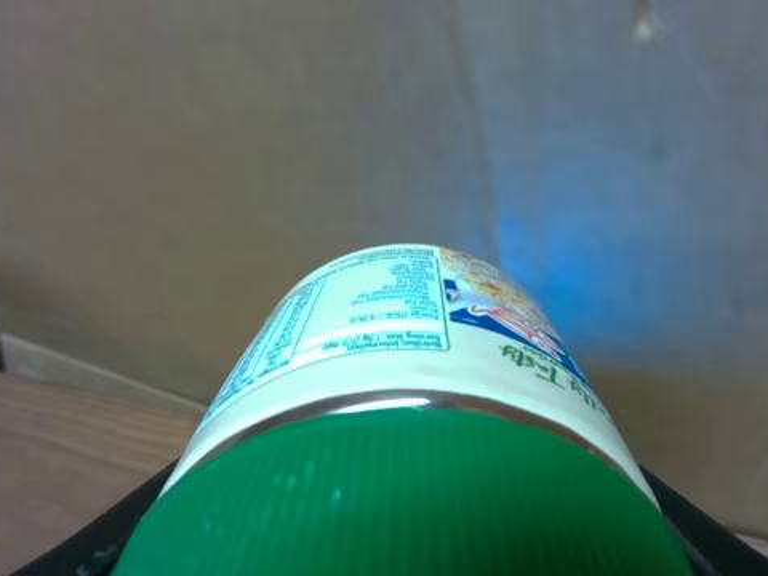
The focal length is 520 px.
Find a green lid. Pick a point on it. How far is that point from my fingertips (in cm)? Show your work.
Where the fingertips would meet: pixel (418, 476), depth ≈ 9.5 cm
Green lid: pixel (400, 490), depth ≈ 5.3 cm
Forward = object depth - fingertip depth = 5.3 - 9.5 = -4.2 cm
Right of the fingertips ≈ -0.2 cm
Down from the fingertips ≈ -1.4 cm
Distance = sqrt(forward^2 + right^2 + down^2) = sqrt((-4.2)^2 + (-0.2)^2 + (-1.4)^2) = 4.4 cm
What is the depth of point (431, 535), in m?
0.050
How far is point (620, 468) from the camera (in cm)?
6.7
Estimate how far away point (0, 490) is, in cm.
36.4
